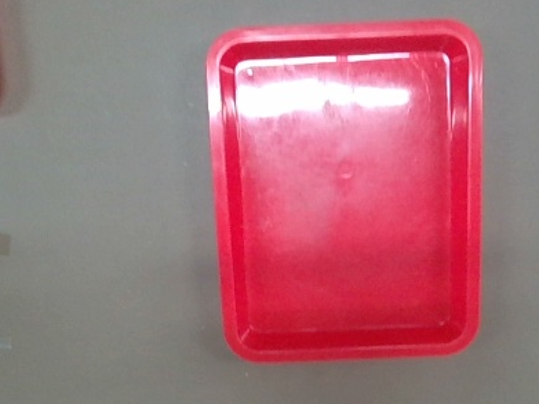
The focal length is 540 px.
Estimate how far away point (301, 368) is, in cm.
59.2
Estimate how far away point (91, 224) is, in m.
0.566
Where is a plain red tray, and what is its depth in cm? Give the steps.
Location: (346, 126)
Opposite edges: (342, 25), (356, 357)
Apparent size = sqrt((356 - 342)^2 + (357 - 25)^2) = 332 px
True size: about 32.9 cm
Distance = focal length * true size / apparent size = 540 * 32.9 / 332 = 53.5 cm
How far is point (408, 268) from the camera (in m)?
0.570
